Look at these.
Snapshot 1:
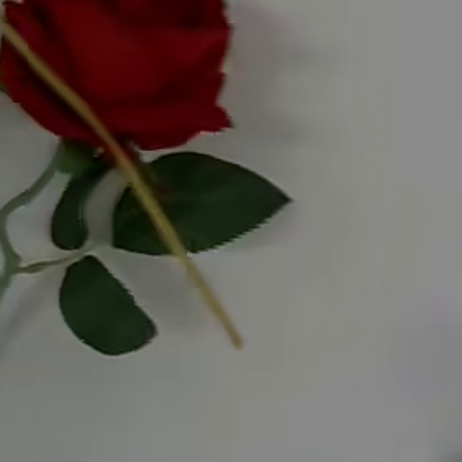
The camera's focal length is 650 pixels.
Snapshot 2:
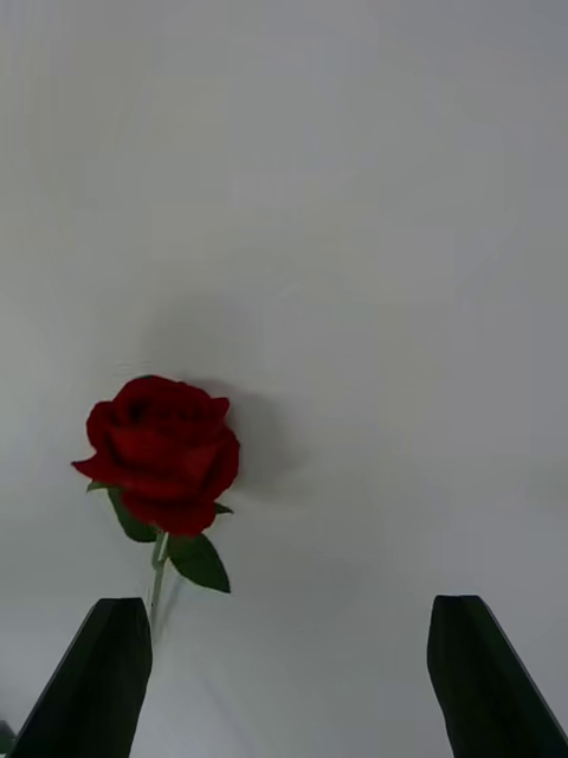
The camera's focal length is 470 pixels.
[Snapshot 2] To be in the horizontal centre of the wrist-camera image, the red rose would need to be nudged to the right.
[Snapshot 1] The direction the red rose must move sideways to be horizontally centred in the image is right.
